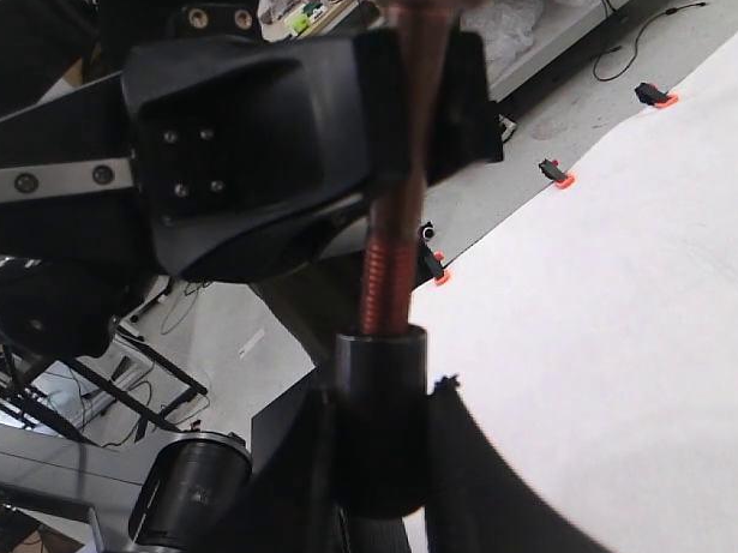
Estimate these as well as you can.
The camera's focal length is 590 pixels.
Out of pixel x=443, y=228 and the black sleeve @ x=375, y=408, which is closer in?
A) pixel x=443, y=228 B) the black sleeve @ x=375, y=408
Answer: B
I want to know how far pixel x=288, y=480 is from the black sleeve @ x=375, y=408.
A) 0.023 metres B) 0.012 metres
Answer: A
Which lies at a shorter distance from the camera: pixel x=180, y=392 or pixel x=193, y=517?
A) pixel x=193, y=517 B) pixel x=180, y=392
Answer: A
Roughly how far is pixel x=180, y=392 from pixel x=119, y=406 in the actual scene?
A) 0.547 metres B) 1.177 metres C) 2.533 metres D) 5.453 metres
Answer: A
